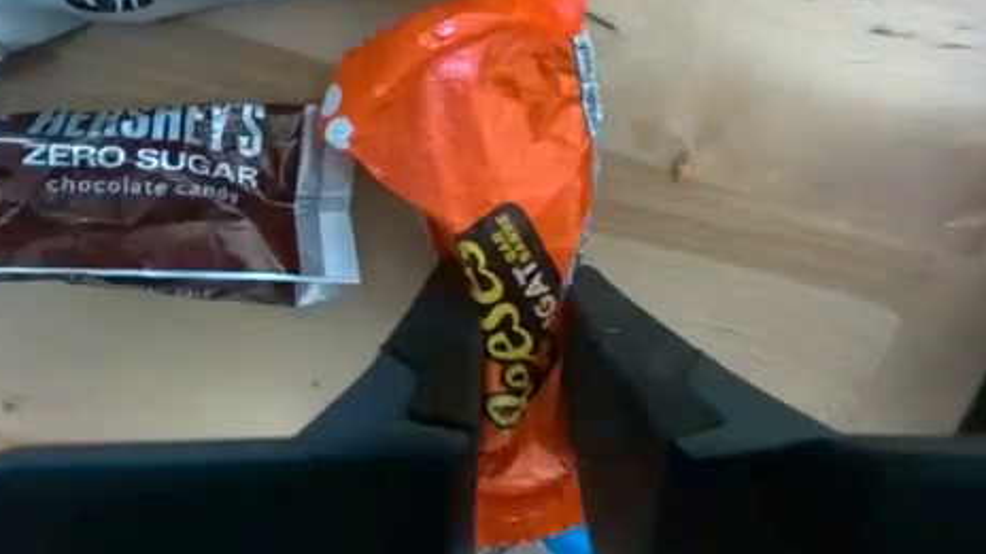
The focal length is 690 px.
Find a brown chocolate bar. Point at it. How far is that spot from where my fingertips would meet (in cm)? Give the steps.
Where the fingertips would meet: pixel (541, 304), depth ≈ 10.9 cm
Brown chocolate bar: pixel (183, 200), depth ≈ 8.9 cm
Forward = object depth − fingertip depth = 8.9 − 10.9 = -2.0 cm
Right of the fingertips ≈ -4.8 cm
Down from the fingertips ≈ -1.7 cm
Total distance = √(forward² + right² + down²) = √((-2.0)² + (-4.8)² + (-1.7)²) = 5.5 cm
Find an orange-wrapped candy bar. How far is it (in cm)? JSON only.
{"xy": [462, 109], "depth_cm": 8.9}
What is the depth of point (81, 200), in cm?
8.6
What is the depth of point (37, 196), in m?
0.085
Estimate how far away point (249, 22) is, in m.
0.096
